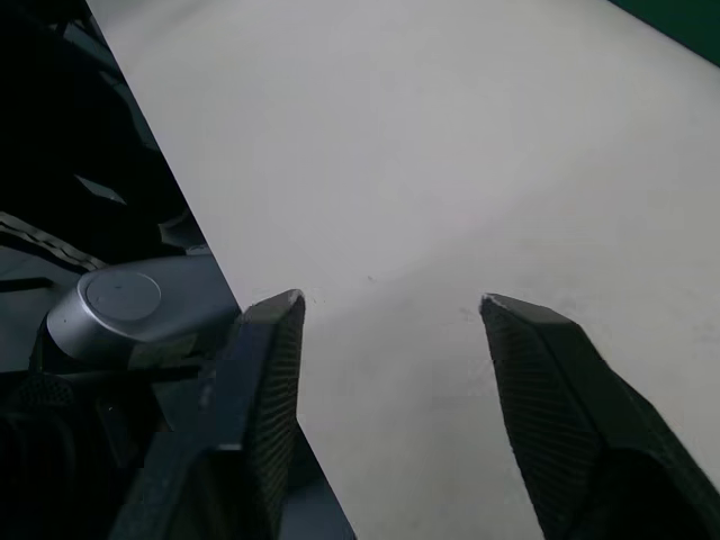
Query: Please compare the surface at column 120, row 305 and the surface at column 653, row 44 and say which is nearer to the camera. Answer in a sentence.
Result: Checking the surface at column 120, row 305 against the surface at column 653, row 44, the one with less depth is the surface at column 653, row 44.
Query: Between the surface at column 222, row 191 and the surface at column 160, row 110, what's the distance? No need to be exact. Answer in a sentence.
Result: A straight line from the surface at column 222, row 191 to the surface at column 160, row 110 would be 8 cm long.
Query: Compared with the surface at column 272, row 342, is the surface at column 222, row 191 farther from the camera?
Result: yep
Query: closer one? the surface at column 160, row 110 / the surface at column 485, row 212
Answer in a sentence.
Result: For the surface at column 160, row 110 versus the surface at column 485, row 212, closer to the camera is the surface at column 485, row 212.
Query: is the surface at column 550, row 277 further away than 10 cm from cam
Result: yep
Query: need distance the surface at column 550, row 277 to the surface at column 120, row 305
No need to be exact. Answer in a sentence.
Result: Measured in 3D, the distance from the surface at column 550, row 277 to the surface at column 120, row 305 is 32 cm.
